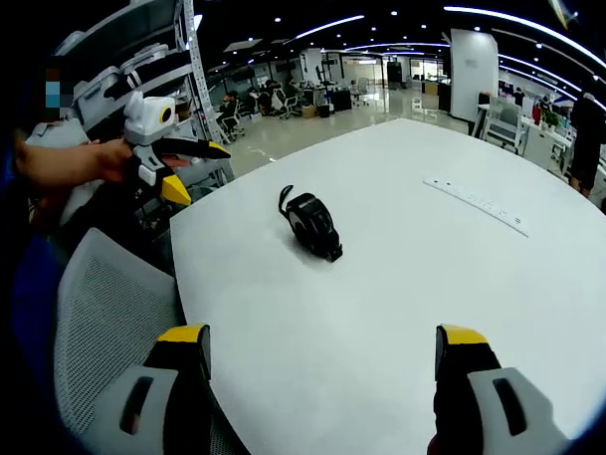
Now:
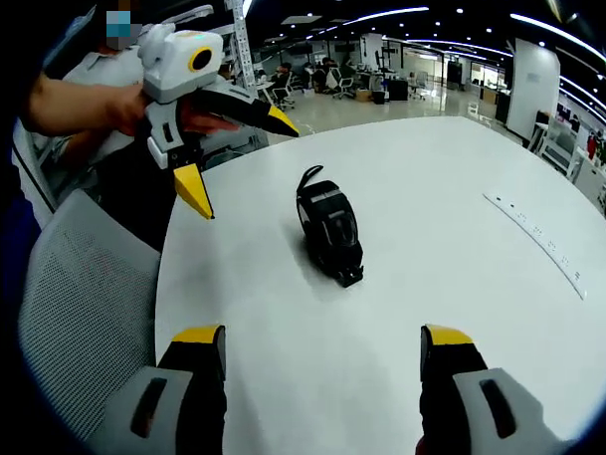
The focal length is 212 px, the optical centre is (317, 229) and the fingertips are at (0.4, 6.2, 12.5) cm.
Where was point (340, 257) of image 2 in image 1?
[326, 241]
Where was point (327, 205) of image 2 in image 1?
[311, 208]
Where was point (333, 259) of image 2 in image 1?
[320, 243]
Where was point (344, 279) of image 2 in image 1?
[331, 256]
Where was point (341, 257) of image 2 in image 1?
[326, 241]
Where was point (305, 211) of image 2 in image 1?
[296, 215]
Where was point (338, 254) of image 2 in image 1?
[324, 238]
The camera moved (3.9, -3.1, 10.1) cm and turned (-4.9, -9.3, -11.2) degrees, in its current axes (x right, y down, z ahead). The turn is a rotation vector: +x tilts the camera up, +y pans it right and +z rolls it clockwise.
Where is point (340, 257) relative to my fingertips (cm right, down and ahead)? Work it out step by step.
Match in image 1: (326, 241)
Lens distortion: small
Corrected for the turn = (326, 241) rotated by (4.9, 9.3, 11.2) degrees = (360, 228)
Parallax in y = 228 - 257 = -29 px
Pixels from centre = 228 - 229 = -1 px
Depth = (focal length × move down - pixels from centre × move ahead) / parallax = (212 × (-3.1) - (-1) × 10.1) / (-29) = (-657.2 - (-10.1)) / (-29) = -647.1 / (-29) = 22.3 cm
Right of the camera = (x - centre x) × depth / focal length = (340 - 317) × 22.3 / 212 = 2.4 cm
Down from the camera = (y - centre y) × depth / focal length = (257 - 229) × 22.3 / 212 = 2.9 cm
From the fingertips = (right, down, depth) - fingertips = (2.4, 2.9, 22.3) - (0.4, 6.2, 12.5) = (2.0, -3.3, 9.8) cm
If I closed now, would that point be between the fingertips? no
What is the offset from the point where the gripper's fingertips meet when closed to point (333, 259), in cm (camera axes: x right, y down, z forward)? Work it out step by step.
Match in image 1: (320, 243)
Lens distortion: small
Corrected for the turn = (320, 243) rotated by (4.9, 9.3, 11.2) degrees = (354, 229)
Parallax in y = 229 - 259 = -30 px
Pixels from centre = 229 - 229 = 0 px
Depth = (focal length × move down - pixels from centre × move ahead) / parallax = (212 × (-3.1) - 0 × 10.1) / (-30) = (-657.2 - 0) / (-30) = -657.2 / (-30) = 21.9 cm
Right of the camera = (x - centre x) × depth / focal length = (333 - 317) × 21.9 / 212 = 1.7 cm
Down from the camera = (y - centre y) × depth / focal length = (259 - 229) × 21.9 / 212 = 3.1 cm
From the fingertips = (right, down, depth) - fingertips = (1.7, 3.1, 21.9) - (0.4, 6.2, 12.5) = (1.3, -3.1, 9.4) cm
If I closed now, would that point be between the fingertips? no
